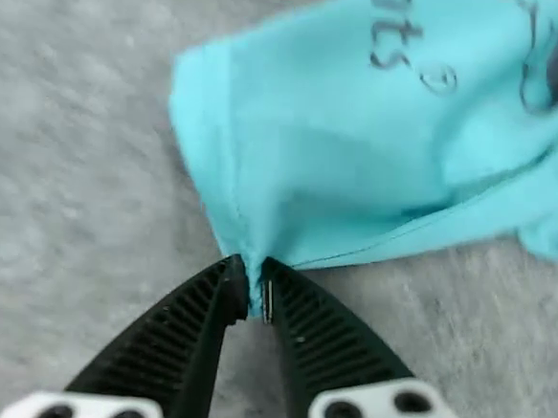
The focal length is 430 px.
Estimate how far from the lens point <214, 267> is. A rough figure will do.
0.12 m

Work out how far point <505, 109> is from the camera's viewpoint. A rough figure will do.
0.15 m

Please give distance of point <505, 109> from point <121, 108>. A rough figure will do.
0.13 m

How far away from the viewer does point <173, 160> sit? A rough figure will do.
0.15 m

